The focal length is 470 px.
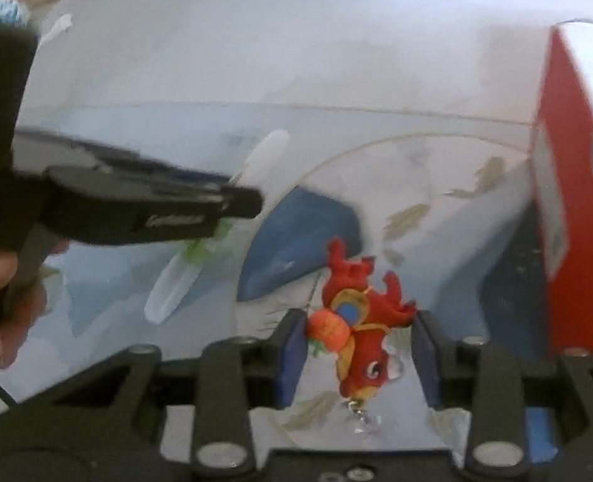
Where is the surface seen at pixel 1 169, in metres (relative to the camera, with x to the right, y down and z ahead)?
(-0.109, -0.024, 0.145)

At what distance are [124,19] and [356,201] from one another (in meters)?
0.47

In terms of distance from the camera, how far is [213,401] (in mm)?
74

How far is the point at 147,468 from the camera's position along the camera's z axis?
0.182ft

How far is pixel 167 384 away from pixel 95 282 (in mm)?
252

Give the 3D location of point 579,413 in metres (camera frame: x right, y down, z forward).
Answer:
(0.046, 0.030, 0.065)

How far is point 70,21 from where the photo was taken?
1.986 feet

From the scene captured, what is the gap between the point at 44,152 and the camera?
0.636 feet

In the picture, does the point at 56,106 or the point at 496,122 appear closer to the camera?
the point at 496,122

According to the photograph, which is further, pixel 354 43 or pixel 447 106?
pixel 354 43

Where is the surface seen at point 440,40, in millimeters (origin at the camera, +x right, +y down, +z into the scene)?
(131, -187, 395)

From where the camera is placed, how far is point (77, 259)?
1.077ft

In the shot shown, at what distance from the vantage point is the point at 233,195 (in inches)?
8.88

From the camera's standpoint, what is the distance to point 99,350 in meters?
0.28

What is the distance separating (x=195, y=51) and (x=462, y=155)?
30.7cm

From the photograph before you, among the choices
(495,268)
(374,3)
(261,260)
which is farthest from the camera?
(374,3)

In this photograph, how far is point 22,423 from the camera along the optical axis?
0.06 metres

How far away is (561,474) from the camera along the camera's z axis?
48 millimetres

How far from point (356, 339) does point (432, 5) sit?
0.43 m

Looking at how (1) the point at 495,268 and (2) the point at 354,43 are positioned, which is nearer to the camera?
(1) the point at 495,268

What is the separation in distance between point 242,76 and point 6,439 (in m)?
0.40

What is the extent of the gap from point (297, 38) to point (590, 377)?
0.43m

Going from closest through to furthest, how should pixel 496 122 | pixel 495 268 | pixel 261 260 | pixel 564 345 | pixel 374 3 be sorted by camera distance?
1. pixel 564 345
2. pixel 495 268
3. pixel 261 260
4. pixel 496 122
5. pixel 374 3
